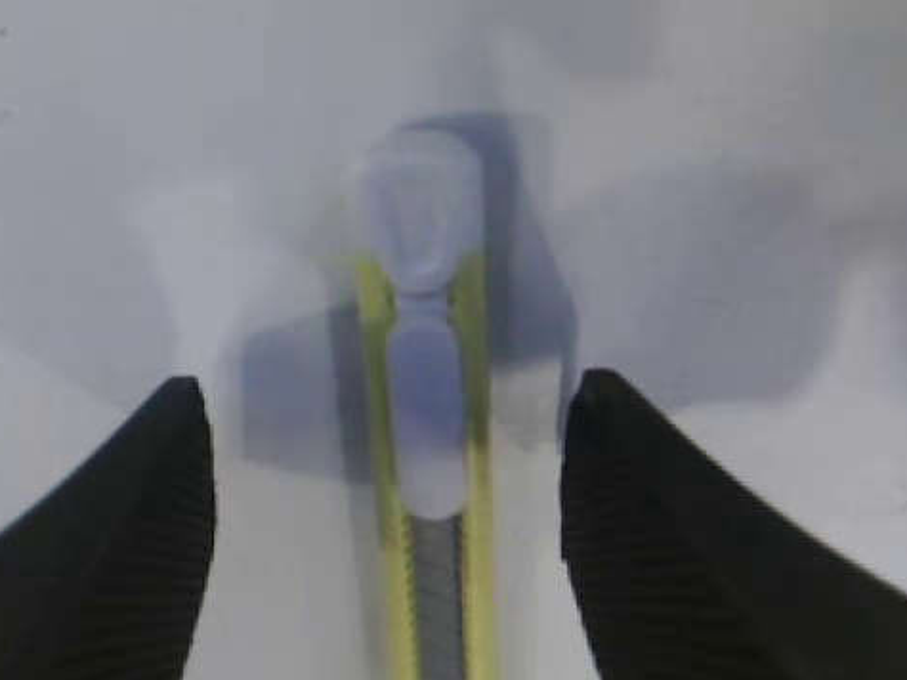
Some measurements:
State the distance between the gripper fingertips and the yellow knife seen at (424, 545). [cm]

Roughly 2.0cm

